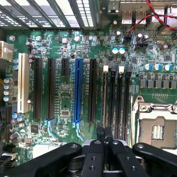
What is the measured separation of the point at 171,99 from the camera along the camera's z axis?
0.657 ft

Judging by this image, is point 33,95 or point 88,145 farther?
point 33,95

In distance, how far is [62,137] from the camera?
219 mm

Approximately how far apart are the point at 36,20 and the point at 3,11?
1.48 inches

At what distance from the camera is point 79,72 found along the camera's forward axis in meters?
0.205

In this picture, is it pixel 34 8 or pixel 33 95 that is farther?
pixel 33 95

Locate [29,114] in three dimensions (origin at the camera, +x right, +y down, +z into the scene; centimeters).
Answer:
(-9.0, 3.9, 22.4)

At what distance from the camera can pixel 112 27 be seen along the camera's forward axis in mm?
206

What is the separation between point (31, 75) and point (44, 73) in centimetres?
2.0

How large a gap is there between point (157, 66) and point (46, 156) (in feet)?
0.576

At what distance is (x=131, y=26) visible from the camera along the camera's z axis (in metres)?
0.202

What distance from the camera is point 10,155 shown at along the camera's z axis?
0.222 meters

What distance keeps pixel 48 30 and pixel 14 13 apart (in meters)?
0.053

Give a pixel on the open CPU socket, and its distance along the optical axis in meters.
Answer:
[158, 127], 0.201 meters

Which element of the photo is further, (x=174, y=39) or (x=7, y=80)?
(x=7, y=80)

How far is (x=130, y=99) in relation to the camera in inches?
8.10

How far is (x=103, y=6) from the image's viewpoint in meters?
0.179

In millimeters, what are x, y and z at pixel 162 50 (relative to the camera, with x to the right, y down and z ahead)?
(104, -53, 200)
